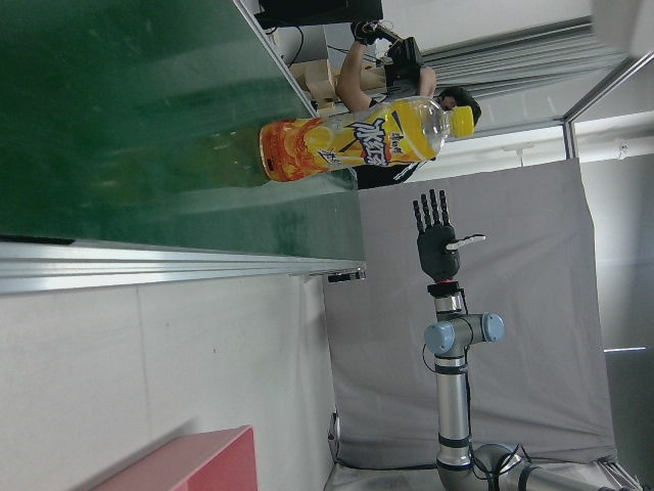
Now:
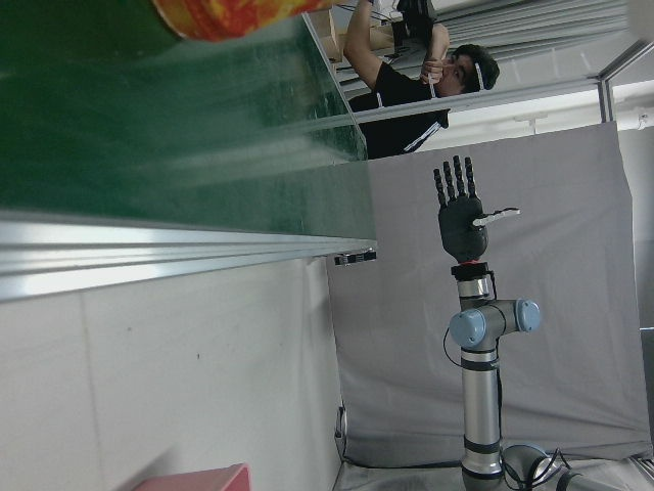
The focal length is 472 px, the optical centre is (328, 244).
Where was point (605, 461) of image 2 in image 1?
[574, 464]
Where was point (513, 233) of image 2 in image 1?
[489, 256]
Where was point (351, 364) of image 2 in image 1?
[343, 374]
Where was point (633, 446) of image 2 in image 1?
[599, 450]
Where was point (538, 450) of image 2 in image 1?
[505, 448]
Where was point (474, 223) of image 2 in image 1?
[447, 247]
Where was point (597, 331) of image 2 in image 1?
[564, 345]
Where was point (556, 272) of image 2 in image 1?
[527, 291]
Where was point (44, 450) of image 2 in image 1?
[116, 401]
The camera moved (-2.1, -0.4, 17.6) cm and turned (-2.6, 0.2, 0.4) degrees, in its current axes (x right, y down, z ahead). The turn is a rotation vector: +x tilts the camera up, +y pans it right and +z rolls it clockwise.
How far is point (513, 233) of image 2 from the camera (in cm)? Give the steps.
Match in image 1: (489, 256)
Lens distortion: small
Without the rotation = (489, 256) rotated by (2.6, -0.2, -0.4) degrees = (487, 233)
Shift in x = 487 - 513 = -26 px
Pixels from centre = 487 - 328 = 159 px
Depth = (focal length * move right - pixels from centre * move ahead) / shift = (472 * (-2.1) - 159 * 17.6) / (-26) = (-991.2 - 2798.4) / (-26) = -3789.6 / (-26) = 145.8 cm
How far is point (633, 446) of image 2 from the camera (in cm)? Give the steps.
Match in image 1: (599, 450)
Lens distortion: small
Without the rotation = (599, 450) rotated by (2.6, -0.2, -0.4) degrees = (593, 423)
Shift in x = 593 - 633 = -40 px
Pixels from centre = 593 - 328 = 265 px
Depth = (focal length * move right - pixels from centre * move ahead) / shift = (472 * (-2.1) - 265 * 17.6) / (-40) = (-991.2 - 4664) / (-40) = -5655.2 / (-40) = 141.4 cm
